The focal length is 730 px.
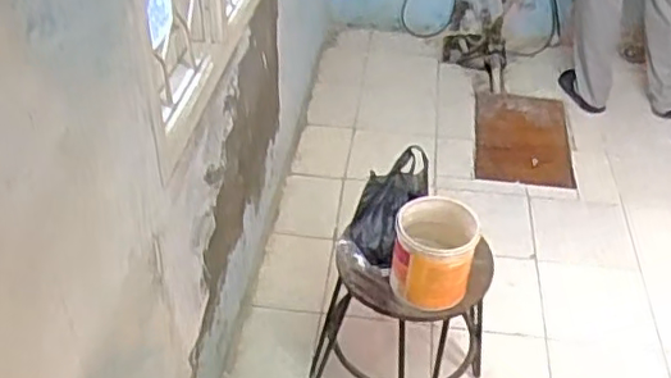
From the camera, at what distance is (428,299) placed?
1.427m

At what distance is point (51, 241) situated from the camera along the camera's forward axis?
870 mm

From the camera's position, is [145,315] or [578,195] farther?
[578,195]

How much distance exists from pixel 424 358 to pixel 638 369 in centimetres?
58.4

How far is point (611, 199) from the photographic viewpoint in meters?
2.537

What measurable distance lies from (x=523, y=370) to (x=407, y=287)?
2.094 ft

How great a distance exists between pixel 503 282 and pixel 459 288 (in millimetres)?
714

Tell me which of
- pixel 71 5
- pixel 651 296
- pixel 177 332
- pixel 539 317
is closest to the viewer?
pixel 71 5

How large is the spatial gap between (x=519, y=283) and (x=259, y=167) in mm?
810

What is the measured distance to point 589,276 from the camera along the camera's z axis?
2238 millimetres

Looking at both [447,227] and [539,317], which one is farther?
[539,317]

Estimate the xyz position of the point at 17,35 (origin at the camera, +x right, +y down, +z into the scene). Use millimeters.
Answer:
(-333, -161, 766)

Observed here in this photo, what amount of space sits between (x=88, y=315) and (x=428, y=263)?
632 mm

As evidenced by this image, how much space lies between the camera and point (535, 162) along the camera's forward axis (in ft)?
8.939

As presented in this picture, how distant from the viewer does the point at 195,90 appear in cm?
145.0

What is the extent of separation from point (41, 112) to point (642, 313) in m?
1.868

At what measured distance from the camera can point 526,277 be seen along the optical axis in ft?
7.014

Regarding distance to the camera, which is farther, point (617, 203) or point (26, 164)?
point (617, 203)

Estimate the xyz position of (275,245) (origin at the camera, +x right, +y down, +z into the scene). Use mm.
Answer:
(-184, 174, 2253)

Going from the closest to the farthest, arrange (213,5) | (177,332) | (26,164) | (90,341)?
(26,164), (90,341), (177,332), (213,5)

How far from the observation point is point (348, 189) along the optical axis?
2.601 meters

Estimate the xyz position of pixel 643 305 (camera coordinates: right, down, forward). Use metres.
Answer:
(0.918, 0.348, 2.193)

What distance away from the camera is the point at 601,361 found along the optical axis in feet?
6.482
